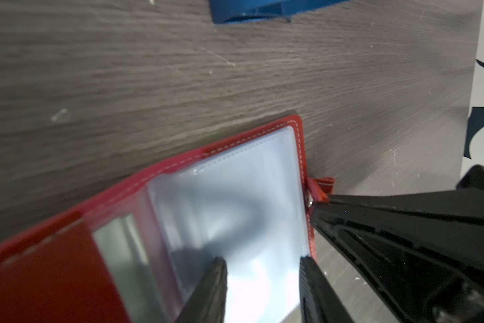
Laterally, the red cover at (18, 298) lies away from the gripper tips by 6 centimeters left.
